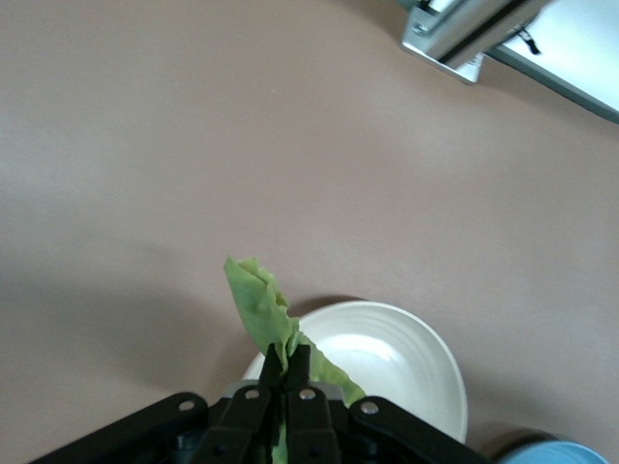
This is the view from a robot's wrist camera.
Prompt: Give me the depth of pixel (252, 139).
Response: About 29.8 centimetres.

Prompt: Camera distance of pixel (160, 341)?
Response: About 27.5 centimetres.

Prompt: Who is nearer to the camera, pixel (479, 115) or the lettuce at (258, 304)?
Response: The lettuce at (258, 304).

